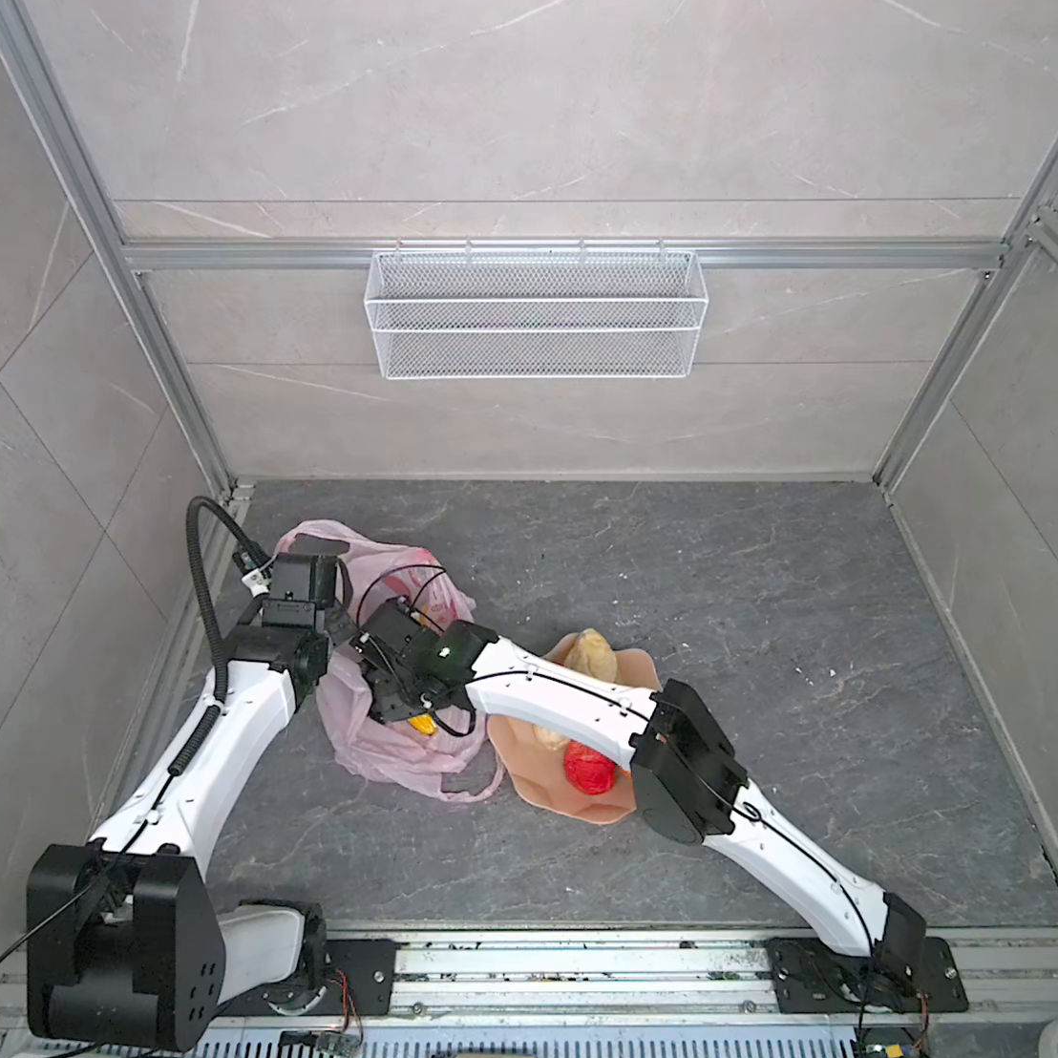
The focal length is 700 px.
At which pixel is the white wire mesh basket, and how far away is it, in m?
(428, 324), 1.023 m
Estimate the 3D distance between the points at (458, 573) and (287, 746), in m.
0.356
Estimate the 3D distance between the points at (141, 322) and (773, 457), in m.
1.038
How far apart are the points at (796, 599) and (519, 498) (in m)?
0.478
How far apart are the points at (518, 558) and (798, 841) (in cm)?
60.6
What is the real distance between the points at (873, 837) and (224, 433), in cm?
114.2
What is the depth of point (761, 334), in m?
1.052
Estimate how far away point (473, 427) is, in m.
1.184
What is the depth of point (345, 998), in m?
0.729
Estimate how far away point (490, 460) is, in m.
1.243
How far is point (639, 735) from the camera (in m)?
0.590
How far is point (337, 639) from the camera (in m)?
0.782
